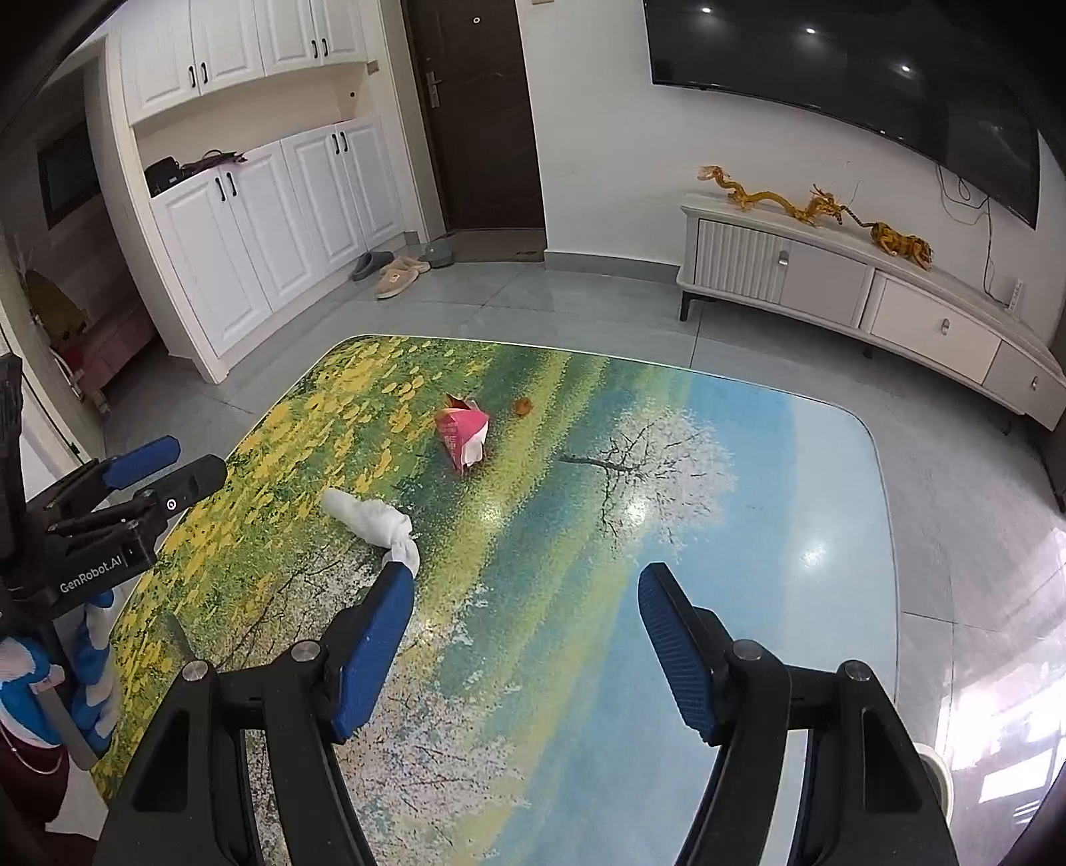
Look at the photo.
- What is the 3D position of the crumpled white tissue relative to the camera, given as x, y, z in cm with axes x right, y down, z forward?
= (-9.7, 3.4, 24.1)
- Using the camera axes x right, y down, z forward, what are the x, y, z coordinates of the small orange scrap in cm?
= (-0.2, -4.7, 32.4)
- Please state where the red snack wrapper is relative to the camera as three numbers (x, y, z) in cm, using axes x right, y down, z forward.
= (-4.4, -2.1, 27.9)
